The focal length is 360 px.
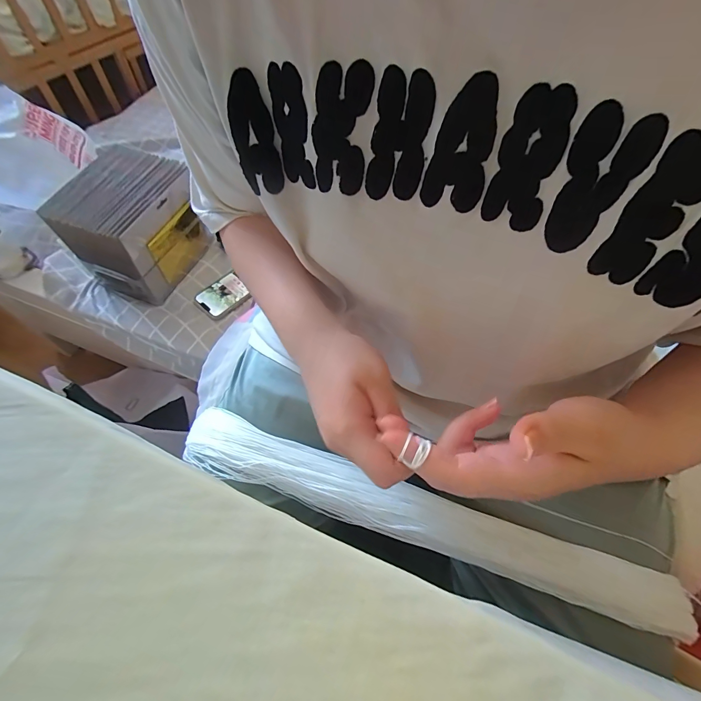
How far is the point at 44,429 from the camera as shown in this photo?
0.172 meters

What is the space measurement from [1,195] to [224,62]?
2.538 feet

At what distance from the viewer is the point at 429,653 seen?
0.122 metres

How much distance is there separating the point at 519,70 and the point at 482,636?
0.771ft

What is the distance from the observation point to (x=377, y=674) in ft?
0.394

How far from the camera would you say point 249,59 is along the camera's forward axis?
0.204m

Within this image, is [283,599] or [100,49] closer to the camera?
[283,599]

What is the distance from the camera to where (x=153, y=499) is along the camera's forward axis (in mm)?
152

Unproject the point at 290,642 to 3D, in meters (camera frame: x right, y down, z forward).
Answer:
(-0.021, 0.101, 0.125)

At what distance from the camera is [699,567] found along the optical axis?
388mm

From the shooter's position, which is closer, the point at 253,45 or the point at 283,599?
the point at 283,599

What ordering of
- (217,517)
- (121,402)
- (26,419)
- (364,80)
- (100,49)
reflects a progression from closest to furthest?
(217,517), (26,419), (364,80), (121,402), (100,49)

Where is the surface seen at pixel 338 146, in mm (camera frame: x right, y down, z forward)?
(-7, -123, 218)

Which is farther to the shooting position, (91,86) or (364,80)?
(91,86)

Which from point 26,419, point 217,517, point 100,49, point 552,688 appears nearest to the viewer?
point 552,688

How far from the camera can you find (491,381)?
0.891 feet

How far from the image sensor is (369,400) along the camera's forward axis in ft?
0.799

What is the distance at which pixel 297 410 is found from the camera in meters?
0.377

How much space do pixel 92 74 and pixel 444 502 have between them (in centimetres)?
161.4

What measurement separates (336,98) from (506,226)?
0.122 metres

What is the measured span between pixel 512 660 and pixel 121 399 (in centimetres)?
85.9

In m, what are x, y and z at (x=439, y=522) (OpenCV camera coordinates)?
(0.079, 0.153, 0.324)

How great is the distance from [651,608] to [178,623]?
0.370m
